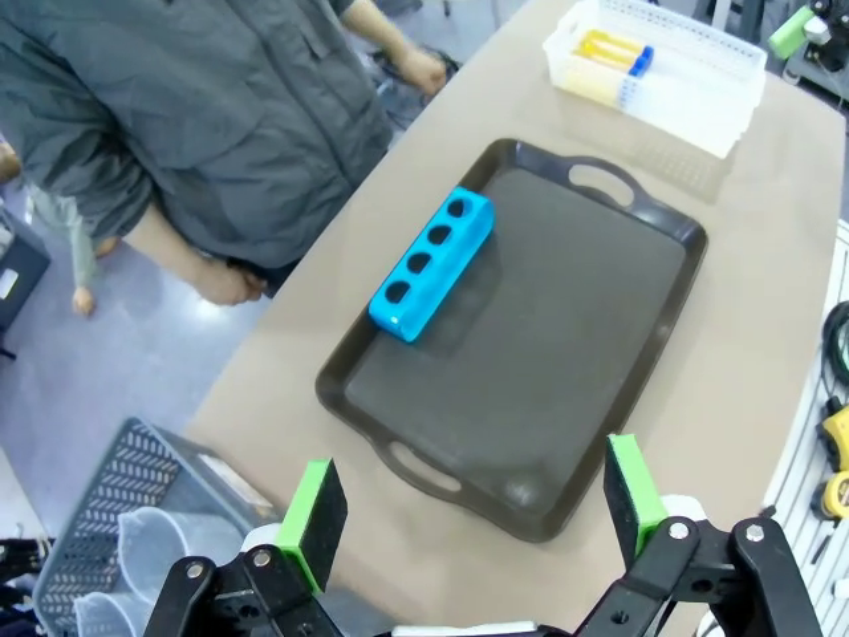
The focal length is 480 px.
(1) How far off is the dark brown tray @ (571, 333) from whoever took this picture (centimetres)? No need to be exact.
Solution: 48
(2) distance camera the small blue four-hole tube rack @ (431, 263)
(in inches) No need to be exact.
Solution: 19
